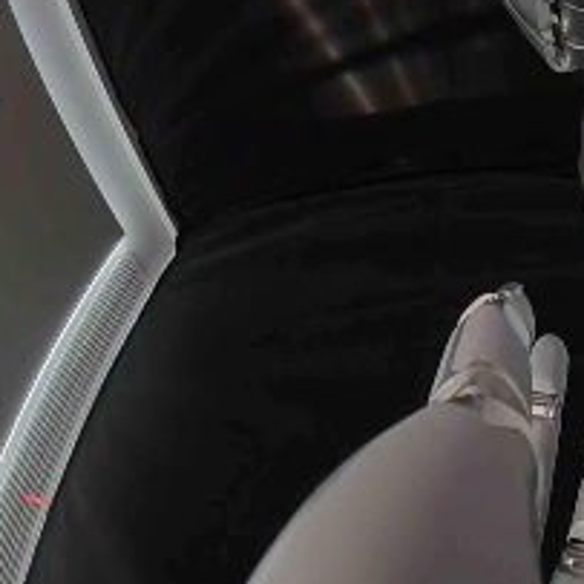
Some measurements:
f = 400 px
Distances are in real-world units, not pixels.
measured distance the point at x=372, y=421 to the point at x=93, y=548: 84 centimetres.
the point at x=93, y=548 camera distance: 97 centimetres.
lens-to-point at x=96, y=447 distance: 124 centimetres.
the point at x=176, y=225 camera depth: 178 centimetres.
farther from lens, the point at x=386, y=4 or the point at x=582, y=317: The point at x=386, y=4.
